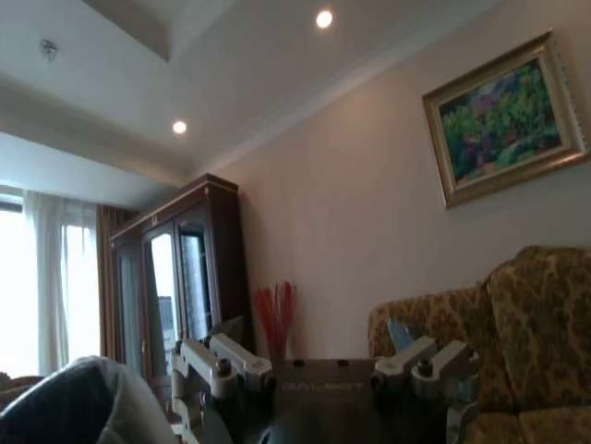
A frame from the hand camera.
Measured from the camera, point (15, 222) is 302.1cm away.
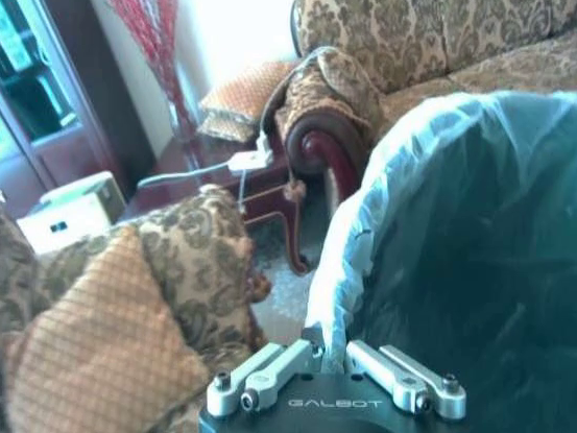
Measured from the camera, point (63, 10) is 181.9cm away.
